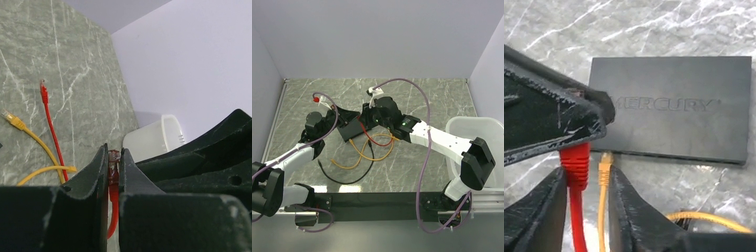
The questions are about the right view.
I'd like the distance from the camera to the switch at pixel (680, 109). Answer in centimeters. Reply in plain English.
The z-distance from the camera to the switch at pixel (680, 109) is 33.3 cm.
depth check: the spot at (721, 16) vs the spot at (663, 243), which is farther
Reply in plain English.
Between the spot at (721, 16) and the spot at (663, 243), the more distant from the lens is the spot at (721, 16).
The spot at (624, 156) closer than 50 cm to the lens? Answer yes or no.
Yes.
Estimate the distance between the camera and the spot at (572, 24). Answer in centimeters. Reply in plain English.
The spot at (572, 24) lies at roughly 41.8 cm from the camera.
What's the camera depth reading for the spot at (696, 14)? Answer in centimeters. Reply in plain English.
From where the picture was taken, the spot at (696, 14) is about 38.0 cm away.
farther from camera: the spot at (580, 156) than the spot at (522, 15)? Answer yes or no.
No.
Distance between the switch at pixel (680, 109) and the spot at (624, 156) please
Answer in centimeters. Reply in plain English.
The direct distance between the switch at pixel (680, 109) and the spot at (624, 156) works out to 7.7 cm.
